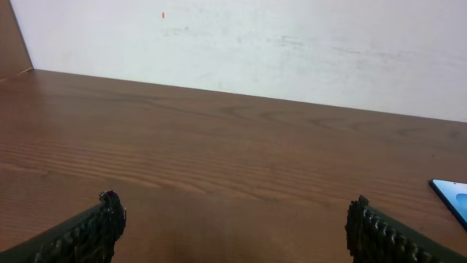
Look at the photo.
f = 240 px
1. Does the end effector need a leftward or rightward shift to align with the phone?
right
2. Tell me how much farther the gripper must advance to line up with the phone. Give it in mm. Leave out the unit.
220
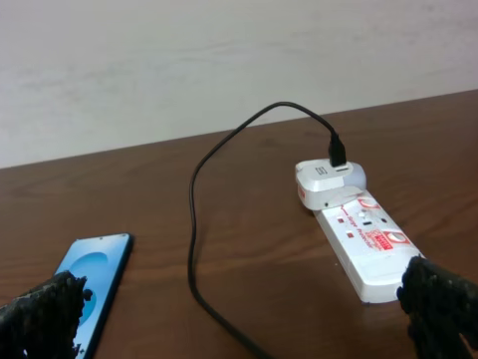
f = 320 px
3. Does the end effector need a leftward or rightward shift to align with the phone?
left
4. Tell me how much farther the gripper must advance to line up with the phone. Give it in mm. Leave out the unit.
201
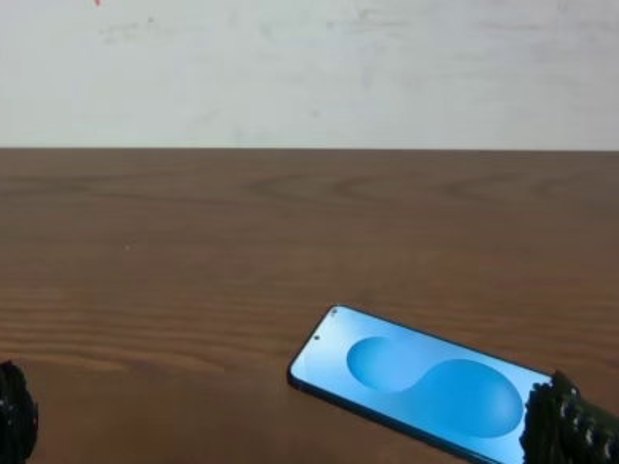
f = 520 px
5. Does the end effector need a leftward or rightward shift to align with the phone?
right
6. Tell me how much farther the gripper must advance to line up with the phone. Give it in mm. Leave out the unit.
164
